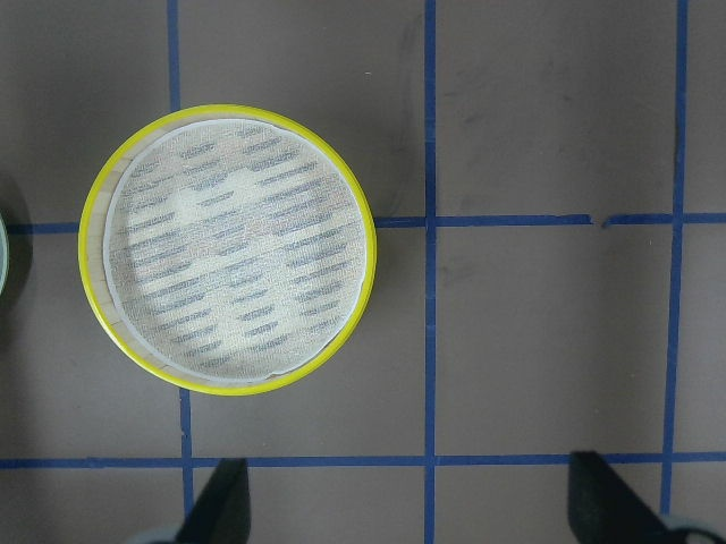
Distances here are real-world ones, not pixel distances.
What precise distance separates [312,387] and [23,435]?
29.9cm

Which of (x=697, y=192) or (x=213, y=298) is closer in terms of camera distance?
(x=213, y=298)

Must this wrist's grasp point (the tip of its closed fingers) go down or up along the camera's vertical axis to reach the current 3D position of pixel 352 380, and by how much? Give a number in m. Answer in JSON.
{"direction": "down", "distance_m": 0.051}

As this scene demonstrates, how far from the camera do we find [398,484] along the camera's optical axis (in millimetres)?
528

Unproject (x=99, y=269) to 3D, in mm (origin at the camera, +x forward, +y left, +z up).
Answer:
(400, 207, 0)

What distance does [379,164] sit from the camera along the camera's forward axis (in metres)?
0.50

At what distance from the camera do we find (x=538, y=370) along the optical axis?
20.33 inches

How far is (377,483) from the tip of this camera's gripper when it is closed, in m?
0.40

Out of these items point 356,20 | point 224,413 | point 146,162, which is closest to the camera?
point 146,162

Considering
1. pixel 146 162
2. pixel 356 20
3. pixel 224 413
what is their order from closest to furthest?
pixel 146 162, pixel 356 20, pixel 224 413

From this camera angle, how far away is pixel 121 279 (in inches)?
16.23

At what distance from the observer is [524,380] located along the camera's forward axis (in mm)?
517

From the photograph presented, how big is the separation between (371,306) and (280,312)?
0.370ft

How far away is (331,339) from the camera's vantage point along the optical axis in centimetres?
40.8

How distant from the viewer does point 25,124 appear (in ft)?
1.64

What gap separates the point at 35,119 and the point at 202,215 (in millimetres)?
226

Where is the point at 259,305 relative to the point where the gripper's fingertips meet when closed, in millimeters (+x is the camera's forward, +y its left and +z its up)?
(266, 101, 30)

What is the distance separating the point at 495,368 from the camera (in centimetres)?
51.7

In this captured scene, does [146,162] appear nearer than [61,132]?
Yes

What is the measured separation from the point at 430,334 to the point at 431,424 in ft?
0.30

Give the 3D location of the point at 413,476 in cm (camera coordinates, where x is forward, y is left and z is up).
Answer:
(52.7, -4.4, -21.0)

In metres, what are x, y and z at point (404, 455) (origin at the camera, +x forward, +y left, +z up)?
(0.525, -0.035, -0.187)

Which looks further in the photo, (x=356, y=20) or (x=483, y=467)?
(x=483, y=467)

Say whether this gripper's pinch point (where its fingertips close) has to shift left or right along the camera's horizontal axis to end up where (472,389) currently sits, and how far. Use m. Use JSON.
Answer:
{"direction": "right", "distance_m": 0.091}

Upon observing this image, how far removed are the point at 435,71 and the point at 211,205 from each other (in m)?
0.24

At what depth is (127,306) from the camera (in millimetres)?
412

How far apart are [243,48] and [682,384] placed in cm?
53.6
